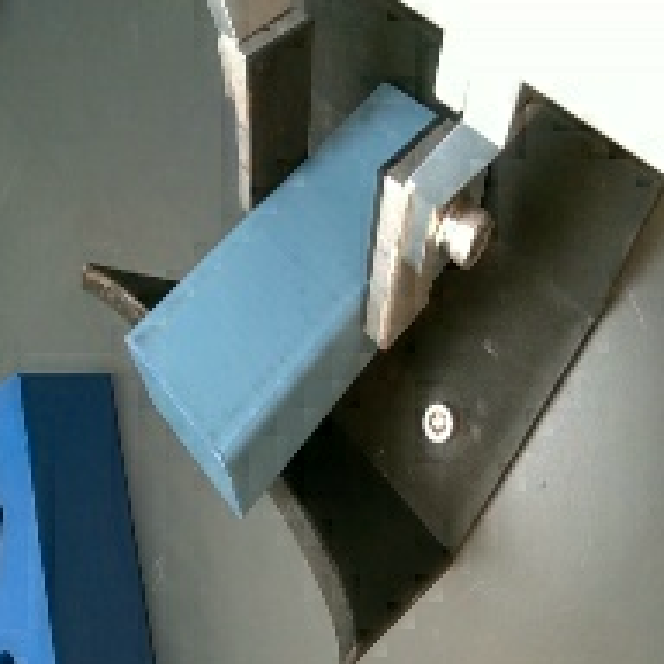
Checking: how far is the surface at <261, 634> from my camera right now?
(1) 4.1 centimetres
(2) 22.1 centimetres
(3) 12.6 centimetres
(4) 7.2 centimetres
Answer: 2
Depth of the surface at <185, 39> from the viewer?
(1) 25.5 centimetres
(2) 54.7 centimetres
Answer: 1
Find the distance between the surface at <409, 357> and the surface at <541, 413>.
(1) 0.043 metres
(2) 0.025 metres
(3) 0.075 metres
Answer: 1
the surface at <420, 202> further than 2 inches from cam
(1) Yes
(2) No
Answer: 1
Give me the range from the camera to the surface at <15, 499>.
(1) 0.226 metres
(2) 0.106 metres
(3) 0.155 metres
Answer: 1
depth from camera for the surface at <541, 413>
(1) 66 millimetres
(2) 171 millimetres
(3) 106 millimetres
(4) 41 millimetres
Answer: 2
